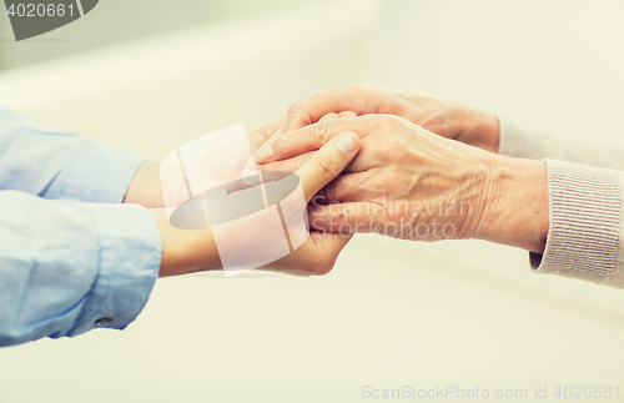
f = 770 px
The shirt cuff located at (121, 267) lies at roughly 21.3 inches from the camera.
